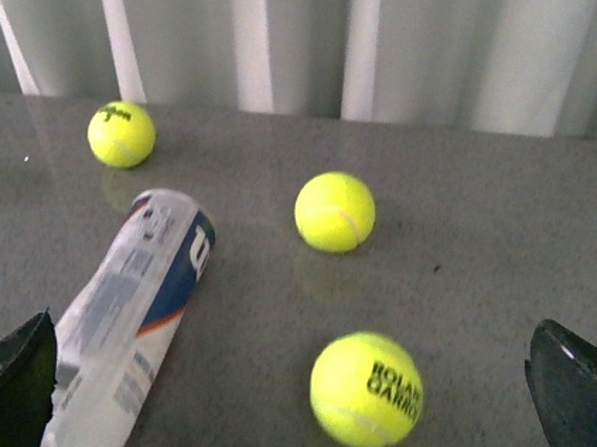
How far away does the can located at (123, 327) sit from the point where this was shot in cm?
34.7 cm.
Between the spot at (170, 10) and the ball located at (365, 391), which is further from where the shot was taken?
The spot at (170, 10).
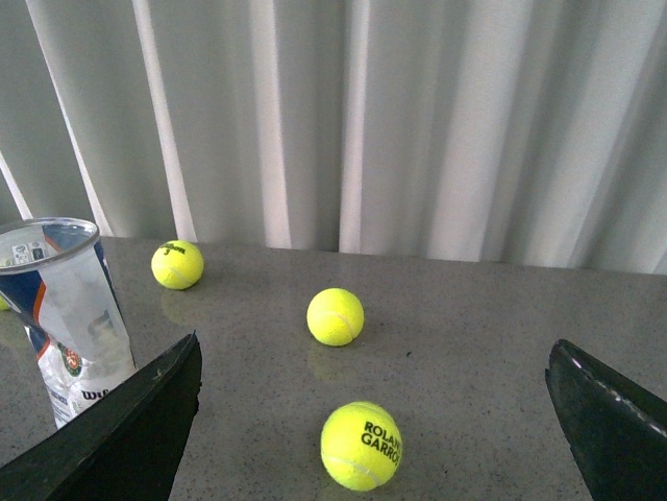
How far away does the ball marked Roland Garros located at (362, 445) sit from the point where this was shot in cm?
31.0 cm.
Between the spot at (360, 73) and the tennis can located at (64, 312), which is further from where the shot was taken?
The spot at (360, 73).
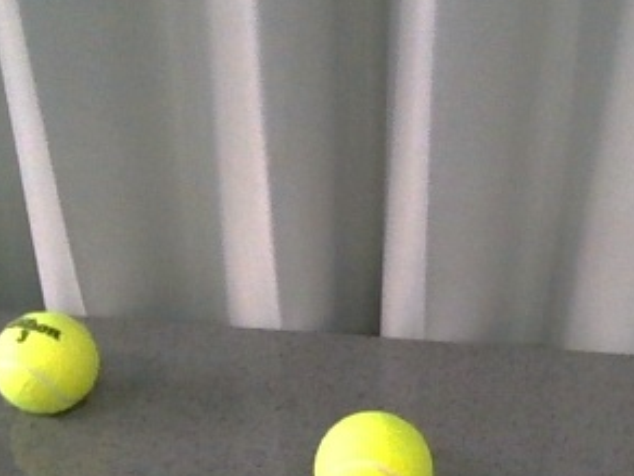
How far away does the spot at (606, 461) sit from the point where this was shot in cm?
53.6 cm.
